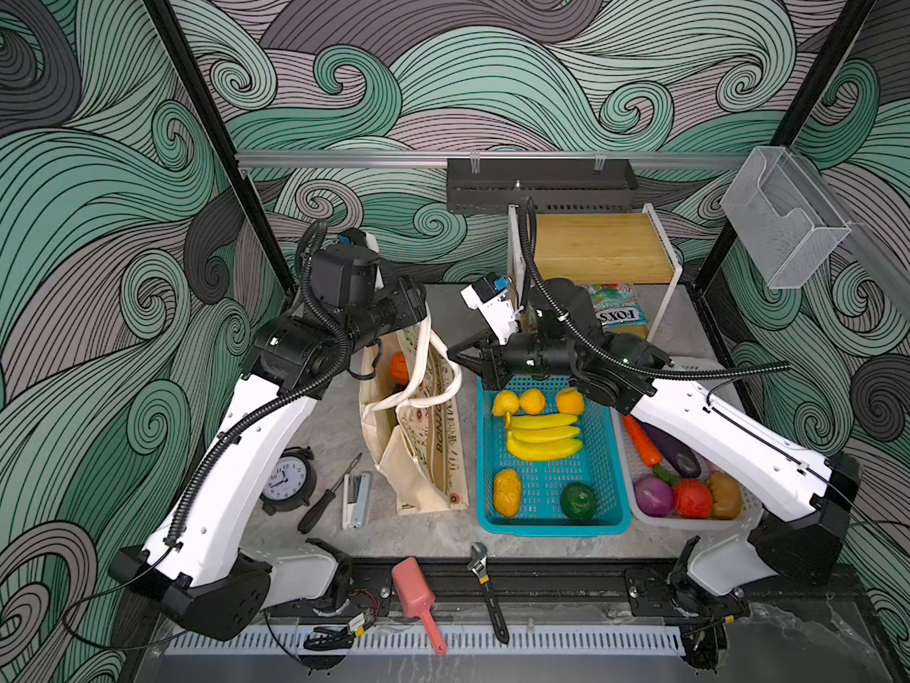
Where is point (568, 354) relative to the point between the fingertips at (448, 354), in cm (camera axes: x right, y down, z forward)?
15.4, -0.8, -11.7
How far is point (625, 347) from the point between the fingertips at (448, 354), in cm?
26.0
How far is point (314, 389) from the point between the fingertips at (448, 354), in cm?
26.4
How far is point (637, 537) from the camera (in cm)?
81.3
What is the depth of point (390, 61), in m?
0.833
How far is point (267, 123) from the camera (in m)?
0.920
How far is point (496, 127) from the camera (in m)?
0.927
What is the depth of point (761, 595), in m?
0.759
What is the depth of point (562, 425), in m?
0.924
